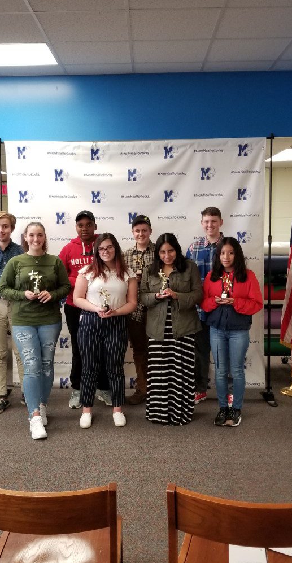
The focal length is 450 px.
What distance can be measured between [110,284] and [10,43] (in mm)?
2202

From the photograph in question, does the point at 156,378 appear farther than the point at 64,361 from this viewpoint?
No

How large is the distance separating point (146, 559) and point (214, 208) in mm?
2748

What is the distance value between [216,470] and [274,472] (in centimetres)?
38

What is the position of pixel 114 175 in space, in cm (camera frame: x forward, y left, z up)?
(431, 30, 101)

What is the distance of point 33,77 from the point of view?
4.46 metres

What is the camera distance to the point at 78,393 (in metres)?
4.15

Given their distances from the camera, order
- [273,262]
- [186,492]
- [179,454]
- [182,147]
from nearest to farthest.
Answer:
[186,492]
[179,454]
[182,147]
[273,262]

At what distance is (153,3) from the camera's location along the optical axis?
316 cm

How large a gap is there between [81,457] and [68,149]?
2758mm

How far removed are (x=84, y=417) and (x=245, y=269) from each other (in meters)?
1.77

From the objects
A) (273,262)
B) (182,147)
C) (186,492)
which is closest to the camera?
(186,492)

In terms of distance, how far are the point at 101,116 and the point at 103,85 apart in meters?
0.30

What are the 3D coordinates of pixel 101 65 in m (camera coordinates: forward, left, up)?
(4.26, 0.41, 2.02)

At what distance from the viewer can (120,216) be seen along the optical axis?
4338 mm

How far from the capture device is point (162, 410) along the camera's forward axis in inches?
145

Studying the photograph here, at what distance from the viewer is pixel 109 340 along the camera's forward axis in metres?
3.60

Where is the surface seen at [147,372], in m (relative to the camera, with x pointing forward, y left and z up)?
(3.84, -0.01, -0.79)

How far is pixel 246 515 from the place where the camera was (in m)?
1.21

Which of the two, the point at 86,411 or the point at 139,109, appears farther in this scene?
the point at 139,109

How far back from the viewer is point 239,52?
4.03 meters

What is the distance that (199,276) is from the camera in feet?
12.2

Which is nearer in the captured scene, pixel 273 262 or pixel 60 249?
pixel 60 249
